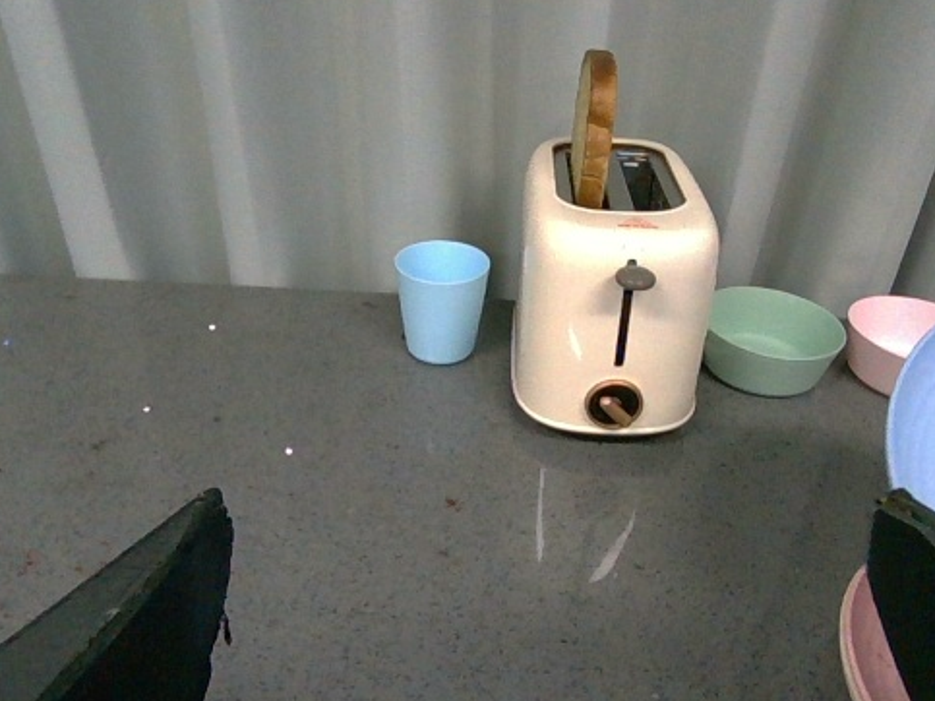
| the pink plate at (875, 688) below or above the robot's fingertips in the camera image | below |
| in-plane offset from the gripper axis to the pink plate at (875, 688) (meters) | right by 0.190, down by 0.264 |
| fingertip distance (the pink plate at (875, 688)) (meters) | 0.367 |
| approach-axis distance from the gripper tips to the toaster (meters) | 0.358 |
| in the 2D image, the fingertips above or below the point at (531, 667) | above |
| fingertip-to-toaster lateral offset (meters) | right by 0.078 |
